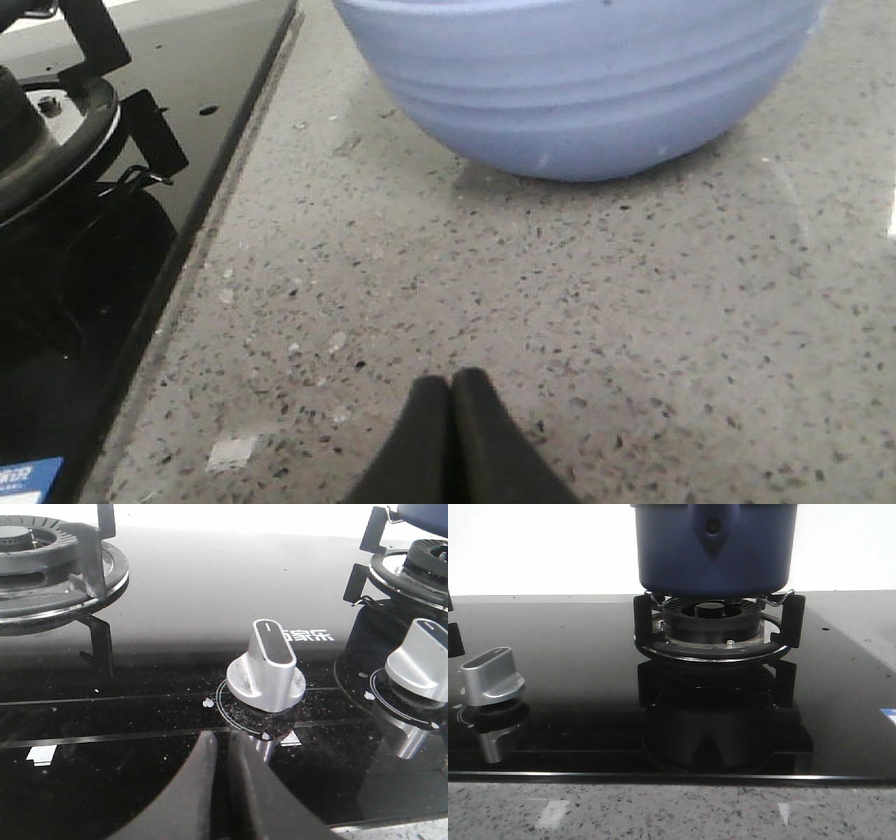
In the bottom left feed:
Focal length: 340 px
1. What's the camera depth reading for the knob at pixel column 267, row 673? Answer in inches.
6.7 inches
2. Guess how far the spot at column 79, row 534 is from the lens. Answer in inches.
9.4 inches
3. Let me check the distance from the knob at pixel column 267, row 673 to the spot at column 203, row 525. Answer in inches.
18.2 inches
4. depth of the spot at column 384, row 752
Answer in inches.
7.0 inches
5. the depth at the spot at column 32, row 789? Answer in inches.
5.7 inches
6. I want to know how far the spot at column 221, row 721 is from the camera. Answer in inches.
7.3 inches
